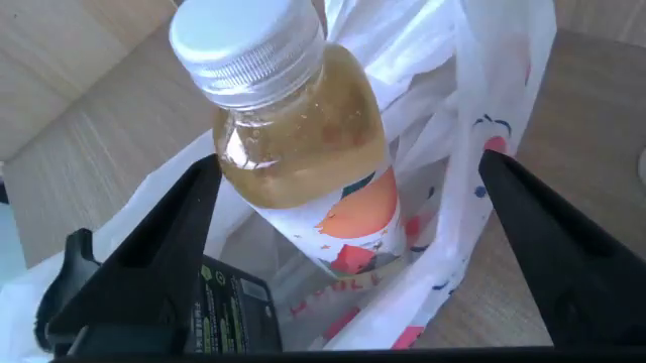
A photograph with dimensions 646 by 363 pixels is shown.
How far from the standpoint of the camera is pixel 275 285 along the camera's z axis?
0.236 m

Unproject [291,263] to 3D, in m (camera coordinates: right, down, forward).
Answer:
(-0.022, 0.061, 0.239)

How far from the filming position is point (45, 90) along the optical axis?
44.6cm

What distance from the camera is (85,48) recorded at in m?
0.449

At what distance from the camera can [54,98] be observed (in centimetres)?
45.7

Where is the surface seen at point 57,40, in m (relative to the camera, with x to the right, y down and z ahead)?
(-0.343, -0.180, 0.425)

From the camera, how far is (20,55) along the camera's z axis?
0.410 m

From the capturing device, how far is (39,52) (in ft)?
1.382

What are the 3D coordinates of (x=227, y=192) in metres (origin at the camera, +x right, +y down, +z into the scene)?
(-0.077, 0.010, 0.270)

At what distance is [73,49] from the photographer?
0.441m

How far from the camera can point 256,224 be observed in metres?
0.268

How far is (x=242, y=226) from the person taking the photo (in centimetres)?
27.1
